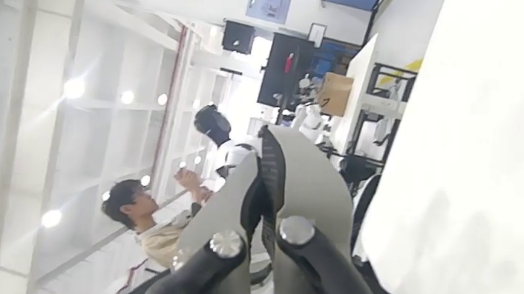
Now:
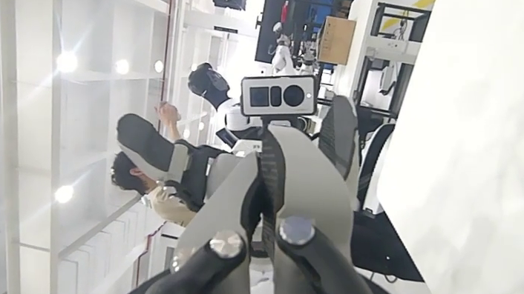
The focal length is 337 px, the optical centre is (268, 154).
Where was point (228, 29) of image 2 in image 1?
[233, 70]
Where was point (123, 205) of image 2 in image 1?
[109, 234]
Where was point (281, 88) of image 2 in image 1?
hidden
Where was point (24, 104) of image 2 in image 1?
[27, 125]
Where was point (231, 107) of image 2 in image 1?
[232, 148]
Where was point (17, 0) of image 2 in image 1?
[36, 28]
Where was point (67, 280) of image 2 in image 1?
out of view
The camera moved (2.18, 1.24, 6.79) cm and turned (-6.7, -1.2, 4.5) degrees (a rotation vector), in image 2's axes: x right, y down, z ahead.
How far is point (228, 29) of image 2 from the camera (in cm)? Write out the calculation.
Same point in image 1: (233, 70)
Lens distortion: small
With the camera's turn undone = (233, 70) rotated by (6.7, 1.2, -4.5) degrees = (231, 30)
Parallax in x = 231 - 228 = 3 px, too small to triangulate
Depth ≈ 510.1 cm
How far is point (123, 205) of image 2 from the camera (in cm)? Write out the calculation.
Same point in image 1: (109, 234)
Lens distortion: small
With the camera's turn undone = (109, 234) rotated by (6.7, 1.2, -4.5) degrees = (126, 204)
Parallax in x = 126 - 123 = 3 px, too small to triangulate
Depth ≈ 505.1 cm
